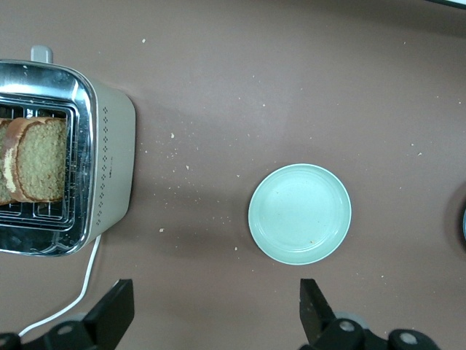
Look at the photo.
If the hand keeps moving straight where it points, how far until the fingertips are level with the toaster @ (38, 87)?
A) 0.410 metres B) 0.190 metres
B
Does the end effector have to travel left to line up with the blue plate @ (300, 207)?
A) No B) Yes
A
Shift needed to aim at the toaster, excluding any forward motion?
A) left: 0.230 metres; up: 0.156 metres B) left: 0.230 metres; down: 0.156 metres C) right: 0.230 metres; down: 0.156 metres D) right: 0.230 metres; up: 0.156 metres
A
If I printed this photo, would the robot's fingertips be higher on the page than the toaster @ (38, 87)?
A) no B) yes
A
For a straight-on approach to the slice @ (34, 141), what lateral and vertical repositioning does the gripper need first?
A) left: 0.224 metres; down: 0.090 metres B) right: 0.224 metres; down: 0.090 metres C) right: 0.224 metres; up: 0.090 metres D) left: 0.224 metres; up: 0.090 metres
D
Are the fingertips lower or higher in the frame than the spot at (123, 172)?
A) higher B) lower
B
